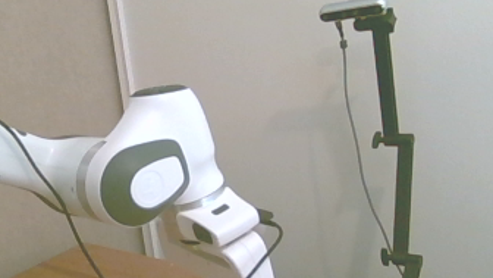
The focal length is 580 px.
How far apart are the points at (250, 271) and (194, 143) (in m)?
0.155
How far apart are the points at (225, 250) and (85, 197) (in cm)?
16.4
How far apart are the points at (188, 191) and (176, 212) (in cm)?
3.1
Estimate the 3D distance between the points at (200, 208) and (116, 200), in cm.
12.0
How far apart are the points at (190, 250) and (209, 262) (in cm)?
4.1
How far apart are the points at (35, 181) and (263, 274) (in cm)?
27.8
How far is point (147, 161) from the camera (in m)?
0.593
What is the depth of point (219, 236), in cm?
63.5
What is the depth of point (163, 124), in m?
0.629
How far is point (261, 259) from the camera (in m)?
0.654
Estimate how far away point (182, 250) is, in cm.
76.2
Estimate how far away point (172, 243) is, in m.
0.781
